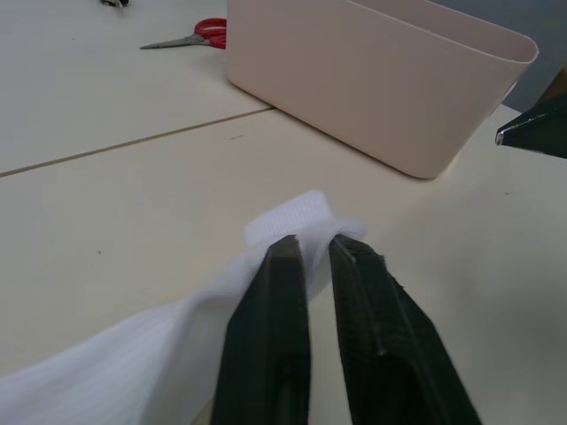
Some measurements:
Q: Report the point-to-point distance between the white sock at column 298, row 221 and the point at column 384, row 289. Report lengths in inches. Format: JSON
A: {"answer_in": 1.9}
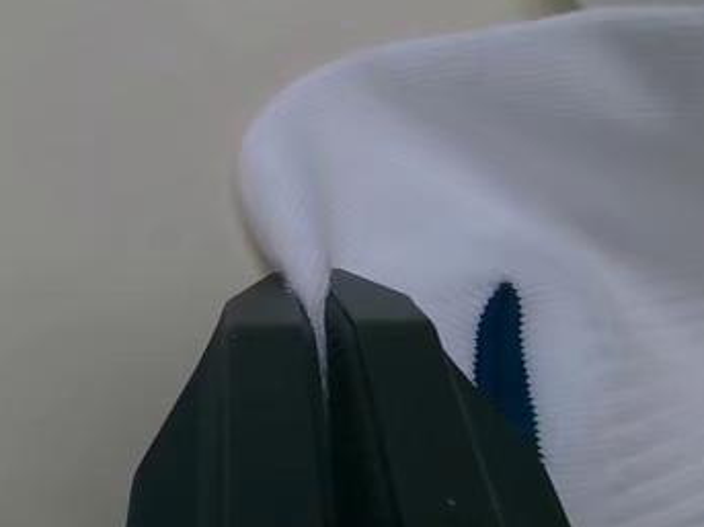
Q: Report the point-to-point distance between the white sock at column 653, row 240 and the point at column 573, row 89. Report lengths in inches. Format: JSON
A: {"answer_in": 1.0}
